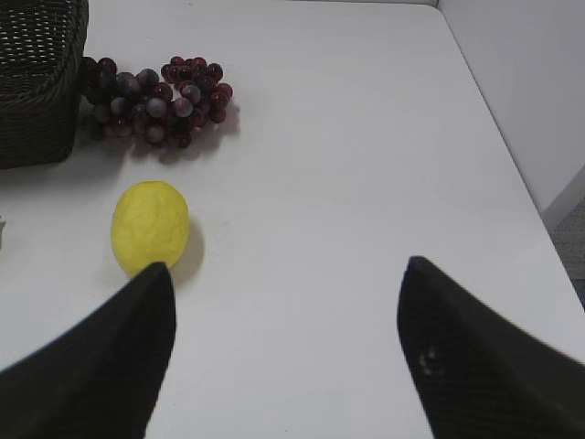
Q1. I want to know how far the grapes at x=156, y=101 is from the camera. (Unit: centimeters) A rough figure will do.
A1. 43 centimeters.

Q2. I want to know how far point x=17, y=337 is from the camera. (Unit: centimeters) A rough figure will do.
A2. 35 centimeters.

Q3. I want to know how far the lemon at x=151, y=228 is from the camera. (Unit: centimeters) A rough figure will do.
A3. 35 centimeters.

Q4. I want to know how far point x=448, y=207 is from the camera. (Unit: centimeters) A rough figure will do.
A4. 44 centimeters.

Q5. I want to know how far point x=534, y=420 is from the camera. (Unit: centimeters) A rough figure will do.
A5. 7 centimeters.

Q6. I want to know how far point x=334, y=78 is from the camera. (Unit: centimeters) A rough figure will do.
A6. 56 centimeters.

